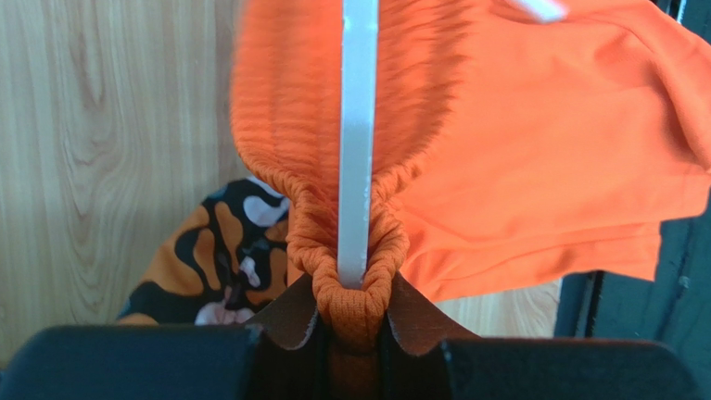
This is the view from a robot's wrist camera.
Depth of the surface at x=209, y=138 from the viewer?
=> About 290 mm
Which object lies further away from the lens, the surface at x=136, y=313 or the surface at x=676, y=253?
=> The surface at x=676, y=253
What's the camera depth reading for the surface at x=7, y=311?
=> About 311 mm
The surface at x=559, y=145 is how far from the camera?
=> About 281 mm
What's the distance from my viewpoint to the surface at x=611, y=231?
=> About 295 mm
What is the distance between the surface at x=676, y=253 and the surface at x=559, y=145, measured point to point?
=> About 138 mm
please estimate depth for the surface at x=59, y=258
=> About 304 mm
